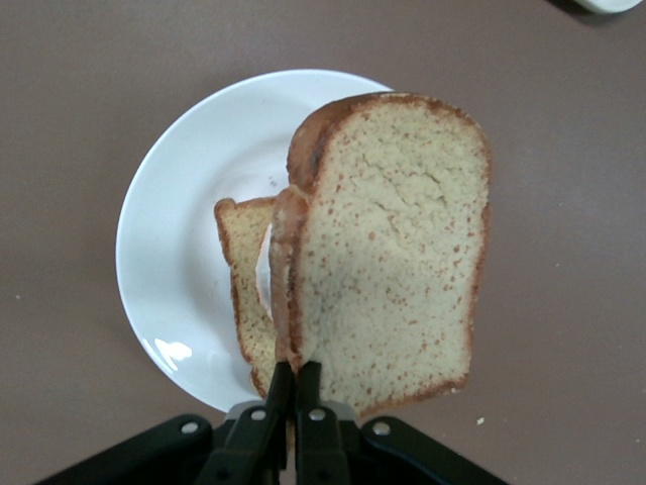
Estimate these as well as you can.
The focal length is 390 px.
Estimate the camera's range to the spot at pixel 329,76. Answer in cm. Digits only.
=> 21.7
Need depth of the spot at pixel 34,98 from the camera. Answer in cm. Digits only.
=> 21.8
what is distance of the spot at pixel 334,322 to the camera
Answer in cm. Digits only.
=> 14.8
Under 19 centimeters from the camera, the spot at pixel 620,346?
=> No
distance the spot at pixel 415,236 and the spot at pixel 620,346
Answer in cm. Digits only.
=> 32.0
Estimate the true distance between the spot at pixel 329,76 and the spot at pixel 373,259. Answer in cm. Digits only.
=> 12.1
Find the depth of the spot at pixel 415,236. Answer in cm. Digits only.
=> 15.7
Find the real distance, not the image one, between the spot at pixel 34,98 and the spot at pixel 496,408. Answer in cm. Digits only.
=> 40.8
